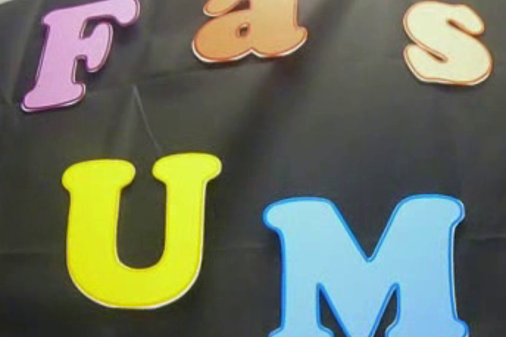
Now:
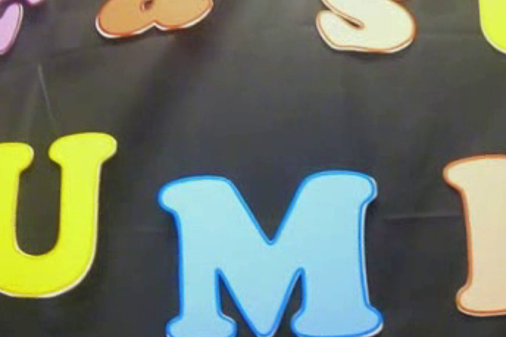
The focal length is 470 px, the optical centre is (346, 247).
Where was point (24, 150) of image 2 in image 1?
[125, 168]
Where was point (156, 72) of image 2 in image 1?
[255, 98]
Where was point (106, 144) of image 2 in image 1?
[211, 165]
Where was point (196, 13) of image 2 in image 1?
[292, 43]
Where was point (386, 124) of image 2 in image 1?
[470, 151]
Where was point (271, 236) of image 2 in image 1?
[369, 254]
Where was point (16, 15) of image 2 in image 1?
[106, 35]
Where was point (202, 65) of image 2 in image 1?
[298, 92]
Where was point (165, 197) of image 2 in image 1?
[269, 217]
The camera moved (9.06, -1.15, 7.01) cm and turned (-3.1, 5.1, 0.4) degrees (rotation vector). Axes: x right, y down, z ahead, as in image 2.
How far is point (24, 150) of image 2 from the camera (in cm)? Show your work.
Same point in image 1: (125, 168)
Lens distortion: too large to triangulate
Depth by eye ≈ 68.5 cm
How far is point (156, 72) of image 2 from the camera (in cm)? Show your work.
Same point in image 1: (255, 98)
Lens distortion: too large to triangulate
Depth by eye ≈ 73.4 cm
